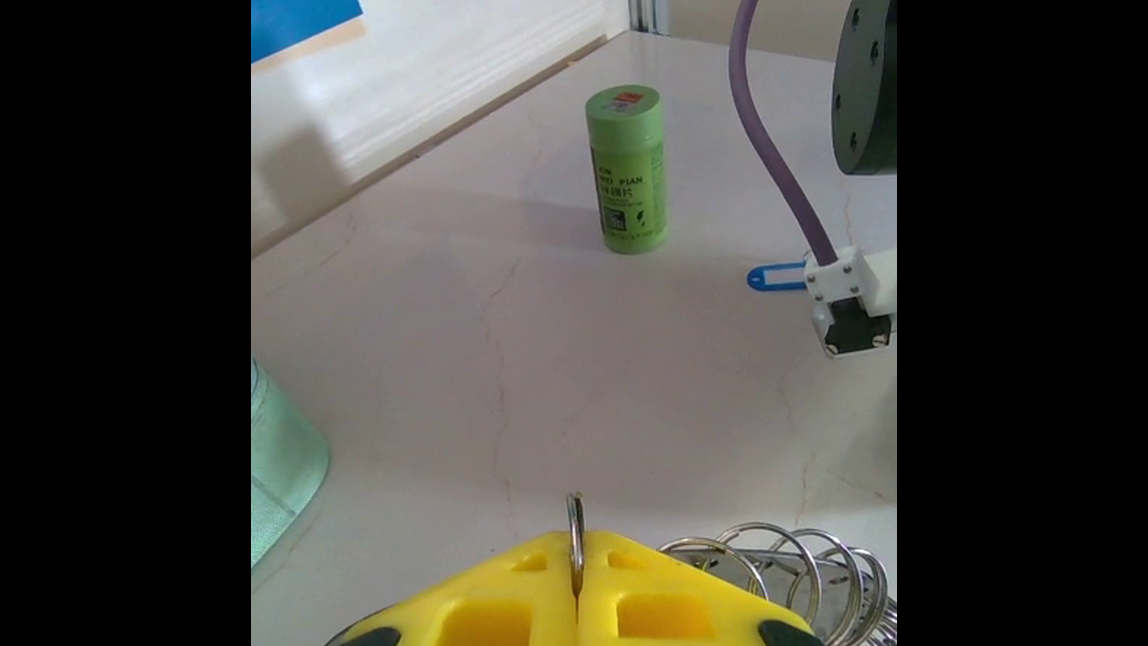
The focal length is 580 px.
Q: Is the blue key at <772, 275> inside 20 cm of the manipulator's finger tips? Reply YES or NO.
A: NO
